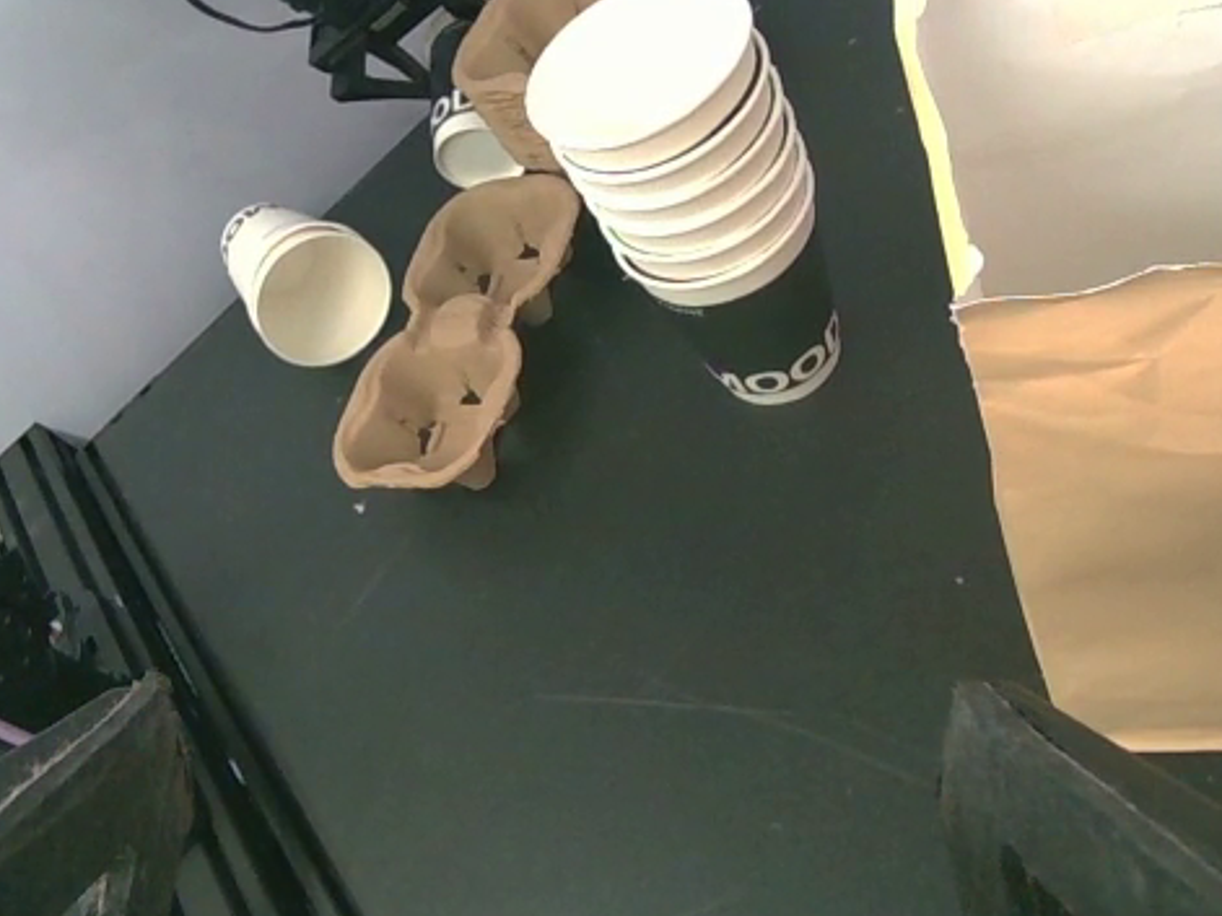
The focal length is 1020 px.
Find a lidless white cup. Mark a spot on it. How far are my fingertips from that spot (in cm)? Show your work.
Where the fingertips would meet: pixel (563, 735), depth ≈ 9.6 cm
Lidless white cup: pixel (312, 281), depth ≈ 63.3 cm
Forward = object depth − fingertip depth = 63.3 − 9.6 = 53.7 cm
Right of the fingertips ≈ -14.1 cm
Down from the fingertips ≈ -9.6 cm
Distance = √(forward² + right² + down²) = √(53.7² + (-14.1)² + (-9.6)²) = 56.3 cm
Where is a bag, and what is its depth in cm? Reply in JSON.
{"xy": [1135, 3], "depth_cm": 24.0}
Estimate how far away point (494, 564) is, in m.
0.51
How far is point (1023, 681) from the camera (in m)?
0.37
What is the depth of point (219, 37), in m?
0.73
